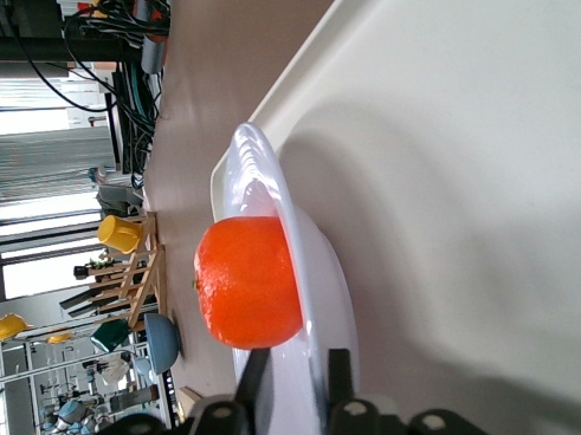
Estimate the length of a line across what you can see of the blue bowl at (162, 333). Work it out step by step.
Actual size ~ 11.3 cm
Edges: (159, 315), (168, 368)
Apparent size = sqrt((168 - 159)**2 + (368 - 315)**2) = 54 px
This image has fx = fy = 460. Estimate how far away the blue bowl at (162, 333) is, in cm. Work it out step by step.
Depth = focal length * actual size / apparent size = 460 * 11.3 / 54 = 96.3 cm
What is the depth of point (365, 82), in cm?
19.2
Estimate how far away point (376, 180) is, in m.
0.196
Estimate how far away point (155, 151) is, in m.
0.882
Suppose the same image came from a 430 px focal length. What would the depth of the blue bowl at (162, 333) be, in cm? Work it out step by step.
Depth = focal length * actual size / apparent size = 430 * 11.3 / 54 = 90.0 cm
